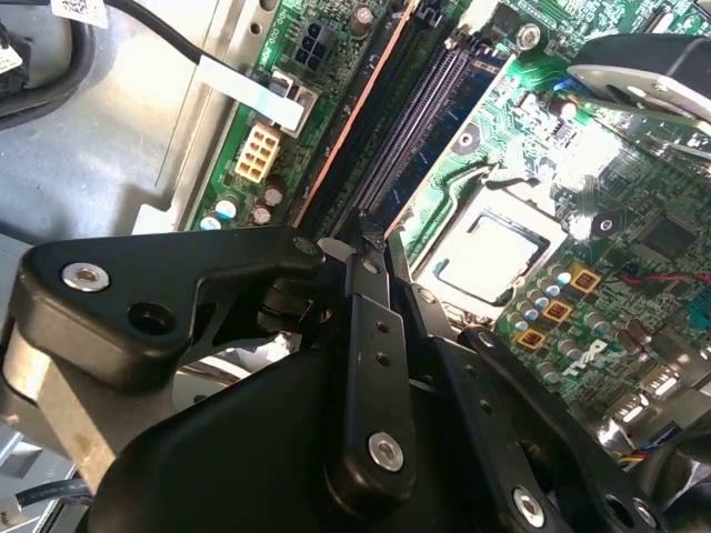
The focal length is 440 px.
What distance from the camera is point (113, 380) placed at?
2.54 inches

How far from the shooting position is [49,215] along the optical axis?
194mm

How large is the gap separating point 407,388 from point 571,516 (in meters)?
0.037

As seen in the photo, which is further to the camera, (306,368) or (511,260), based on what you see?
(511,260)

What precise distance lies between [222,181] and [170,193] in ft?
0.108

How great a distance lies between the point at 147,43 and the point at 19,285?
0.441 feet

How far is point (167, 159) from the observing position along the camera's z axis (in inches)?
7.22

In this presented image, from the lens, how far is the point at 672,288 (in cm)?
20.5

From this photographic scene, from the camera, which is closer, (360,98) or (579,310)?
(360,98)

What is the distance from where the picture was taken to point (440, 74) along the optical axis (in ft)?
0.491

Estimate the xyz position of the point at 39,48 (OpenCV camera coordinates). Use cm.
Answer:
(-11.7, -8.1, 16.1)

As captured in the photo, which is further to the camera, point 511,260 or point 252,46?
point 511,260

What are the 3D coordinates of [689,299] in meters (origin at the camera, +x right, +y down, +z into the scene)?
(0.161, 0.016, 0.209)

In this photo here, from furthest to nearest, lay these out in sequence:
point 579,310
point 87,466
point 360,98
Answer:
point 579,310
point 360,98
point 87,466

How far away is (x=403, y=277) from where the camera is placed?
14.1 cm

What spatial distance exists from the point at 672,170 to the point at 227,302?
7.25 inches

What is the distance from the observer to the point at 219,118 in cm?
17.2

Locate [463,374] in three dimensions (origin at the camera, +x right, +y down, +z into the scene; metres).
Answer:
(0.023, 0.023, 0.091)

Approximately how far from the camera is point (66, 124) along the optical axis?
0.176 meters

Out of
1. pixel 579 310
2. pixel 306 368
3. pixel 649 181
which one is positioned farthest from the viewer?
pixel 579 310

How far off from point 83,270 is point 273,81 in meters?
0.098

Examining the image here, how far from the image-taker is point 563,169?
0.175 m

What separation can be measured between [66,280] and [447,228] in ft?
0.472
